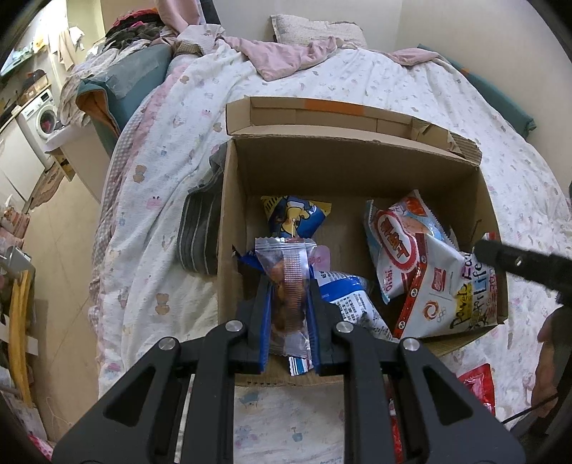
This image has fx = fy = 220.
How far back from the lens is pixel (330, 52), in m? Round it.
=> 0.62 m
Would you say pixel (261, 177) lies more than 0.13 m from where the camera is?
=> yep
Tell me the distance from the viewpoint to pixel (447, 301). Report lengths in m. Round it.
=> 0.14 m
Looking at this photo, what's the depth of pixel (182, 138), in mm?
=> 323 mm
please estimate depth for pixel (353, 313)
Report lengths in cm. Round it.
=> 15 cm
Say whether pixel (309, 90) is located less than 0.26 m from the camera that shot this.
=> nope
